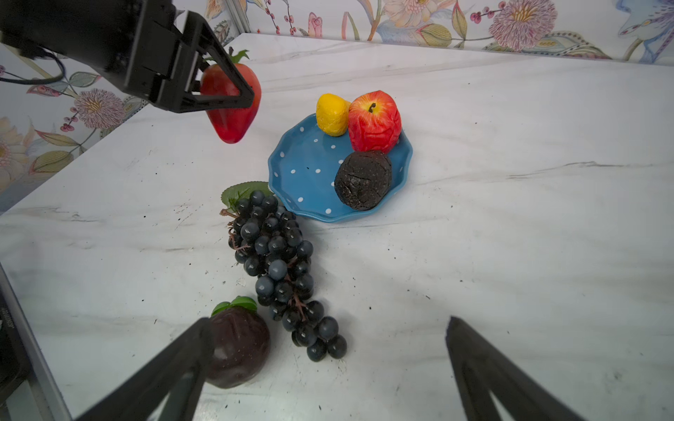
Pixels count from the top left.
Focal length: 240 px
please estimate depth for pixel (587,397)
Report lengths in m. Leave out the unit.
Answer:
0.175
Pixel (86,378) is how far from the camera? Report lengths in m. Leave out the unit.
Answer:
0.250
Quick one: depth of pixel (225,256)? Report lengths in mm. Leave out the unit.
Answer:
299
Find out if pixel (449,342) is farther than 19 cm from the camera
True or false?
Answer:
False.
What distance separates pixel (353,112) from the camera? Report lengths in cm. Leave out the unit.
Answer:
29.0
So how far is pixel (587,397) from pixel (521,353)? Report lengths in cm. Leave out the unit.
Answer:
4.2
